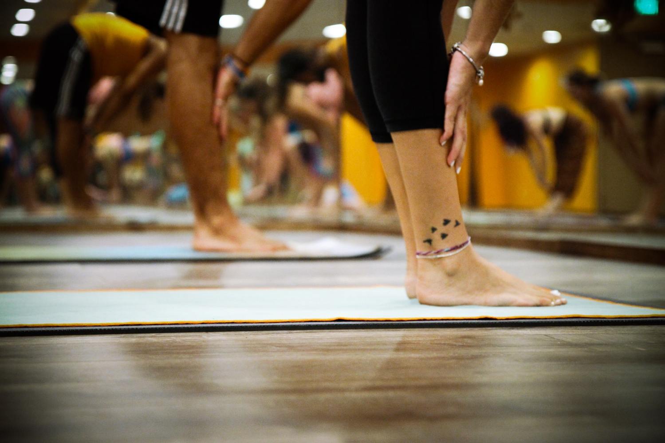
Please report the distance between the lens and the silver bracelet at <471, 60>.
1.6 meters
